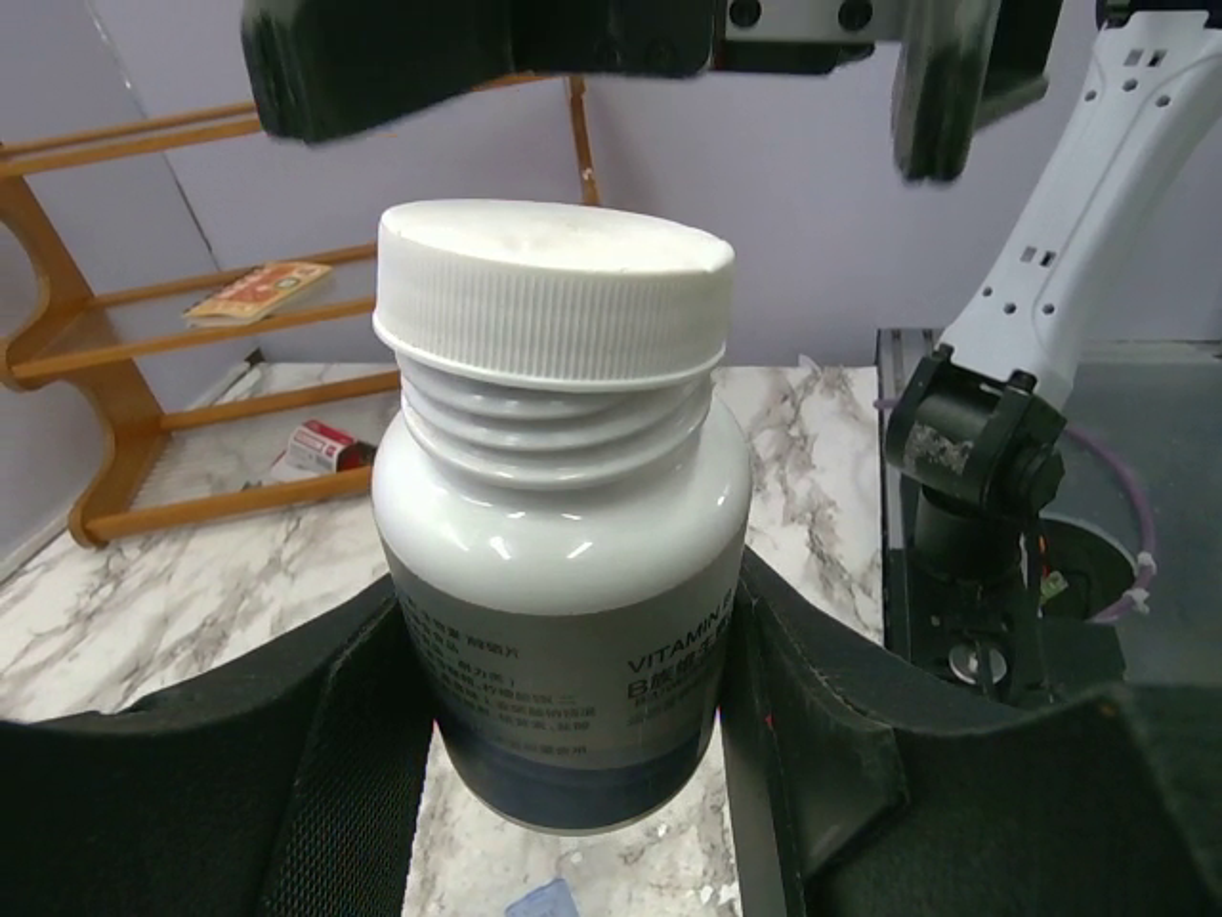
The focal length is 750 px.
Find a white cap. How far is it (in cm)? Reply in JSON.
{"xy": [566, 297], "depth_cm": 6.7}
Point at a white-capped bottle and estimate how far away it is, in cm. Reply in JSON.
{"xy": [562, 472], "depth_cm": 7.8}
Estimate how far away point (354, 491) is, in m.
0.64
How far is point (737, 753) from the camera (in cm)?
12.0
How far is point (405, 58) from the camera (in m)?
0.10
